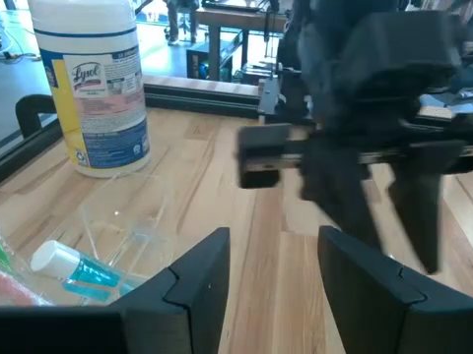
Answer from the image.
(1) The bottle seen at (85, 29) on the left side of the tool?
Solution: Yep.
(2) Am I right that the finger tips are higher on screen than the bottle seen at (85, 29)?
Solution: Nope.
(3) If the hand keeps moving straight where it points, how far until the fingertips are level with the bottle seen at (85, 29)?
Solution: I'd say 0.26 m.
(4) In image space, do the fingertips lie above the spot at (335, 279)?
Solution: Yep.
